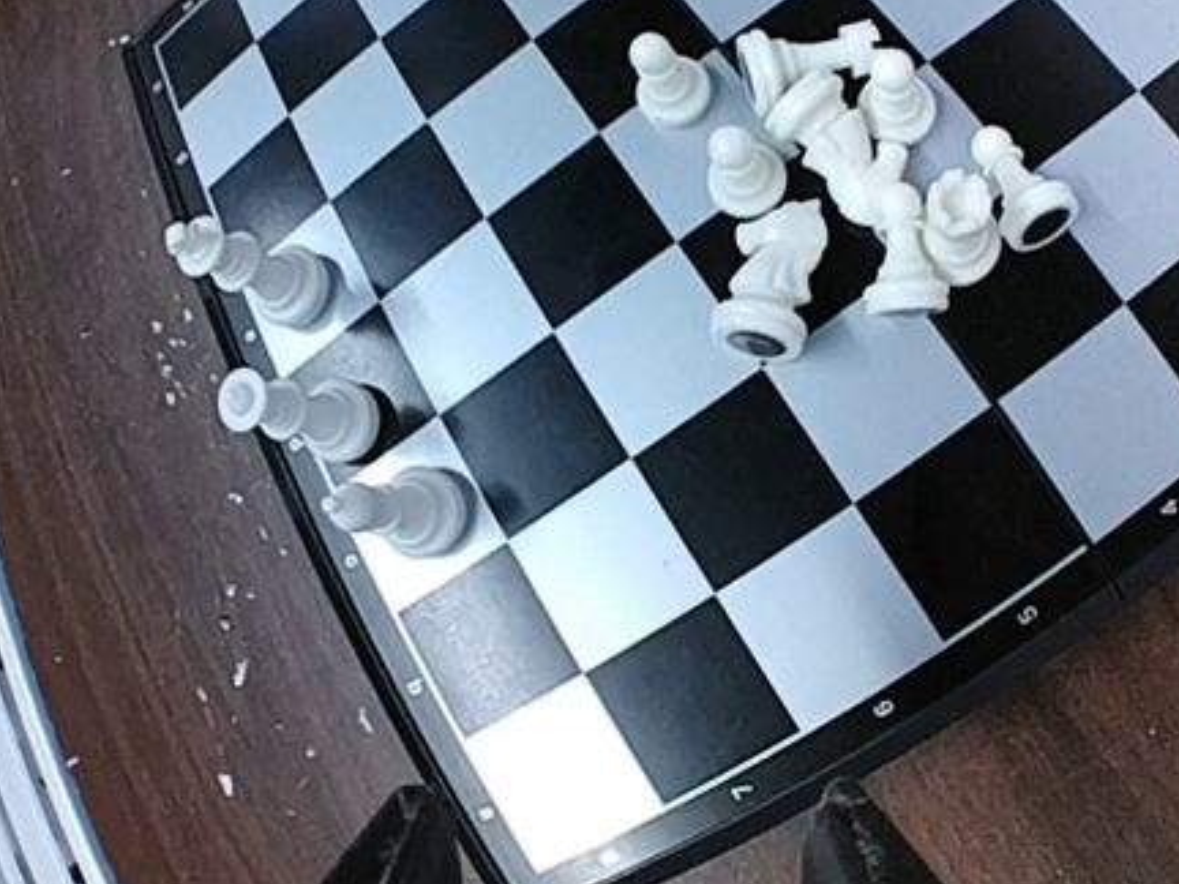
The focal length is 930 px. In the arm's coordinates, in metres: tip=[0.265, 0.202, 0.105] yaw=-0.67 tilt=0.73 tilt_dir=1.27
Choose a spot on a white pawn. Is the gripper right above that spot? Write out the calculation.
White pawn: pixel (672, 91)
Going straight down, the gripper lands at: (753, 716)
Offset right in the image ~ -0.009 m
Offset up in the image ~ 0.124 m
Image right, in the arm's axes = (cos(yaw), sin(yaw)) = (cos(-0.67), sin(-0.67)) = (0.784, -0.621)
Image up, in the arm's axes = (-sin(yaw), cos(yaw)) = (0.621, 0.784)
Move = offset right * image right + offset up * image up = -0.009 * (0.784, -0.621) + 0.124 * (0.621, 0.784) = (0.070, 0.103) m
Goal = tip + move = (0.265, 0.202) + (0.070, 0.103) = (0.335, 0.305) m
Distance to move = sqrt(0.070**2 + 0.103**2) = 0.125 m
Lined up (within 0.02 m)? 0.125 >= 0.02, so no
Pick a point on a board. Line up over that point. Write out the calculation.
Board: pixel (735, 577)
Going straight down, the gripper lands at: (753, 716)
Offset right in the image ~ -0.003 m
Offset up in the image ~ 0.027 m
Image right, in the arm's axes = (cos(yaw), sin(yaw)) = (cos(-0.67), sin(-0.67)) = (0.784, -0.621)
Image up, in the arm's axes = (-sin(yaw), cos(yaw)) = (0.621, 0.784)
Move = offset right * image right + offset up * image up = -0.003 * (0.784, -0.621) + 0.027 * (0.621, 0.784) = (0.014, 0.023) m
Goal = tip + move = (0.265, 0.202) + (0.014, 0.023) = (0.279, 0.225) m
Distance to move = sqrt(0.014**2 + 0.023**2) = 0.027 m
Lined up to begin with (within 0.02 m)? 0.027 >= 0.02, so no
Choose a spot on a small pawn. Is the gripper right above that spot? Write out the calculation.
Small pawn: pixel (1038, 216)
Going straight down, the gripper lands at: (753, 716)
Offset right in the image ~ 0.059 m
Offset up in the image ~ 0.087 m
Image right, in the arm's axes = (cos(yaw), sin(yaw)) = (cos(-0.67), sin(-0.67)) = (0.784, -0.621)
Image up, in the arm's axes = (-sin(yaw), cos(yaw)) = (0.621, 0.784)
Move = offset right * image right + offset up * image up = 0.059 * (0.784, -0.621) + 0.087 * (0.621, 0.784) = (0.100, 0.032) m
Goal = tip + move = (0.265, 0.202) + (0.100, 0.032) = (0.365, 0.234) m
Distance to move = sqrt(0.100**2 + 0.032**2) = 0.105 m
Lined up (within 0.02 m)? 0.105 >= 0.02, so no
